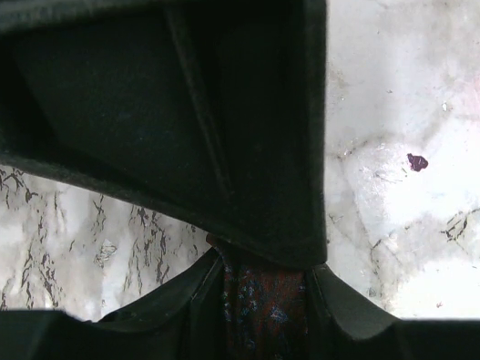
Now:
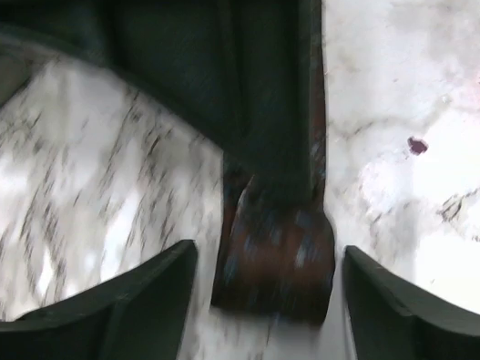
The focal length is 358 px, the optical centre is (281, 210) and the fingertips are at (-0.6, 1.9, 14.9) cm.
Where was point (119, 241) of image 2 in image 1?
[117, 285]
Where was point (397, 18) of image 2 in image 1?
[389, 22]
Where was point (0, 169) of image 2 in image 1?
out of view
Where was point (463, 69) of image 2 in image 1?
[464, 72]
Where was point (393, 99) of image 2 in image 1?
[388, 113]
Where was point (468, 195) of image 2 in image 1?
[474, 211]
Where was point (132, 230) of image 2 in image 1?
[129, 271]
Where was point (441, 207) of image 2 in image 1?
[445, 226]
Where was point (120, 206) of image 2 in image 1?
[115, 248]
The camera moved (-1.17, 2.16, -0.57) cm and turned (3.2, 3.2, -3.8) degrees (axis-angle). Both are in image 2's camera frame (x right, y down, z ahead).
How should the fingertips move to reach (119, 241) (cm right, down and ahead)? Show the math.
Same point in image 1: (117, 285)
Lens distortion: small
Corrected for the turn = (117, 285) rotated by (-3.2, -3.2, 3.8) degrees = (84, 296)
Parallax in y = 296 - 241 = 55 px
Pixels from centre = 296 - 210 = 86 px
Depth = (focal length · move down - pixels from centre · move ahead) / parallax = (358 · 2.16 - 86 · (-0.57)) / 55 = (773.28 - (-49.02)) / 55 = 822.3 / 55 = 15.0 cm
Right of the camera = (x - centre x) · depth / focal length = (119 - 281) · 15.0 / 358 = -6.8 cm
Down from the camera = (y - centre y) · depth / focal length = (241 - 210) · 15.0 / 358 = 1.3 cm
From the fingertips = (right, down, depth) - fingertips = (-6.8, 1.3, 15.0) - (-0.6, 1.9, 14.9) = (-6.2, -0.6, 0.1) cm
Between the fingers? no
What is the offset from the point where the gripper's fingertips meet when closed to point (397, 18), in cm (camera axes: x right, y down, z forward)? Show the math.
Same point in image 1: (389, 22)
Lens distortion: small
Corrected for the turn = (389, 22) rotated by (-3.2, -3.2, 3.8) degrees = (376, 56)
Parallax in y = 56 - 18 = 38 px
Pixels from centre = 56 - 210 = -154 px
Depth = (focal length · move down - pixels from centre · move ahead) / parallax = (358 · 2.16 - (-154) · (-0.57)) / 38 = (773.28 - 87.78) / 38 = 685.5 / 38 = 18.0 cm
Right of the camera = (x - centre x) · depth / focal length = (397 - 281) · 18.0 / 358 = 5.8 cm
Down from the camera = (y - centre y) · depth / focal length = (18 - 210) · 18.0 / 358 = -9.7 cm
From the fingertips = (right, down, depth) - fingertips = (5.8, -9.7, 18.0) - (-0.6, 1.9, 14.9) = (6.4, -11.6, 3.1) cm
Between the fingers? no
